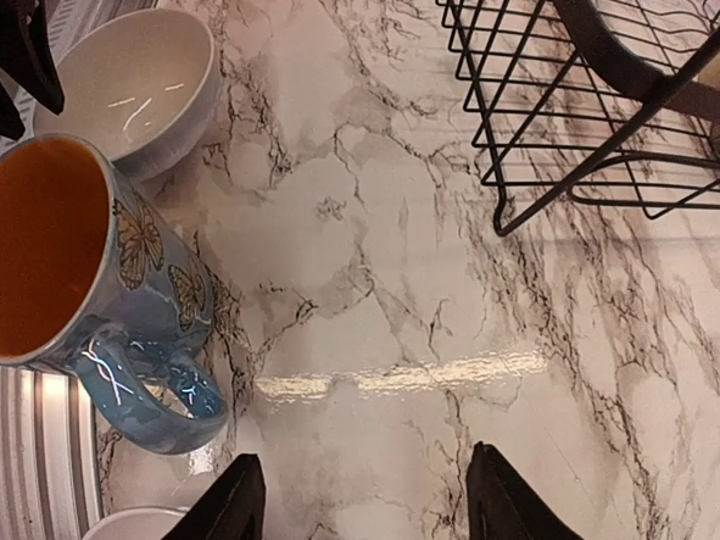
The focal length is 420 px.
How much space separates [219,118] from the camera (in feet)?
0.842

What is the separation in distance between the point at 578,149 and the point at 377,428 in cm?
22.8

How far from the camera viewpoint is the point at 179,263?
168 millimetres

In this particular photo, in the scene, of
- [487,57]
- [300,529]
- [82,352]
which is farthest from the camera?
[487,57]

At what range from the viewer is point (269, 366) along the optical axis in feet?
0.700

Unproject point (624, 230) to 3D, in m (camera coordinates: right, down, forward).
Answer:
(0.180, -0.026, 0.246)

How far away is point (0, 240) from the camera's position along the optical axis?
130 mm

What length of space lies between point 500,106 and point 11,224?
29.6 centimetres

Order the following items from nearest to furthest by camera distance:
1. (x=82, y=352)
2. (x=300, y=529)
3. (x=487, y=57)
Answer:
(x=82, y=352) < (x=300, y=529) < (x=487, y=57)

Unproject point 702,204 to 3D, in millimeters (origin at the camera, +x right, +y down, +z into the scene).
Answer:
(277, -51, 258)

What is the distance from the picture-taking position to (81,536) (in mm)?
175

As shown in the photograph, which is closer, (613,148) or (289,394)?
(613,148)

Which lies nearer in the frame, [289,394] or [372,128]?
[289,394]

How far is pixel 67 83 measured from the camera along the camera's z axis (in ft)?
0.671

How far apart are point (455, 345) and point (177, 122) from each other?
186mm

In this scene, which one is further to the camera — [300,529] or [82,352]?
[300,529]

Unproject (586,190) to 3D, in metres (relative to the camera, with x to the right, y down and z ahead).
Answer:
(0.154, -0.053, 0.253)

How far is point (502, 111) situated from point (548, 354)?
0.529 ft

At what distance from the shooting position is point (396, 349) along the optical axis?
0.219 meters

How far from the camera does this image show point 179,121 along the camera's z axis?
0.189 meters

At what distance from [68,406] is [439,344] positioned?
0.219m

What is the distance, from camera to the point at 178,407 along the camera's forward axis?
204 mm

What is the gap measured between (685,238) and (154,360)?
34.8 cm
